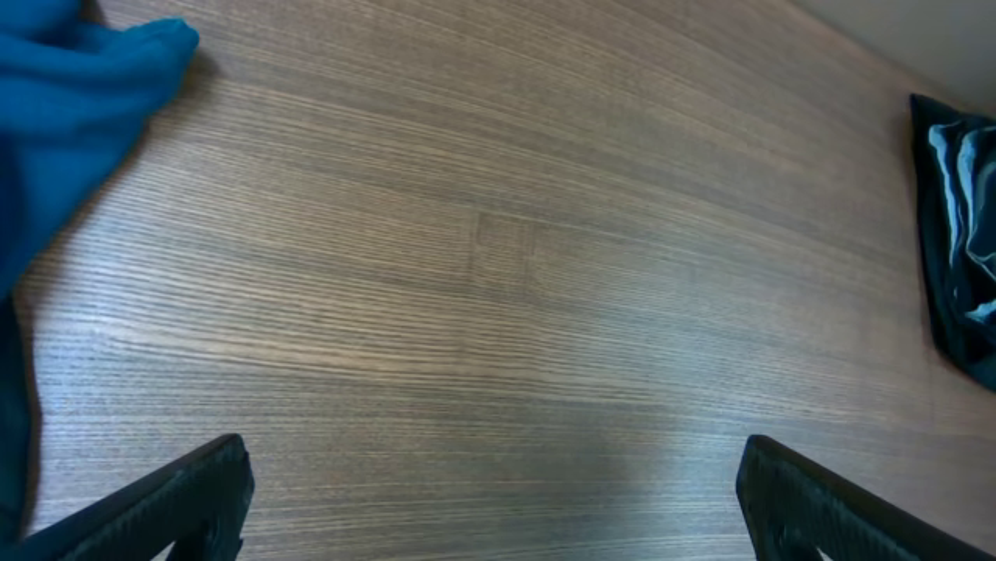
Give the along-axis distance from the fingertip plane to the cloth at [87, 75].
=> 13.5 centimetres
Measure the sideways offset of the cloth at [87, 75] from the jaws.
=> 15.6 centimetres to the left
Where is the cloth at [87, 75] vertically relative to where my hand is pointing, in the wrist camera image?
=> 5.9 centimetres up
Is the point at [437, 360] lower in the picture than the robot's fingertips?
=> no
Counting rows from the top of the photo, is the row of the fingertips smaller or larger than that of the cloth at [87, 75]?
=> larger
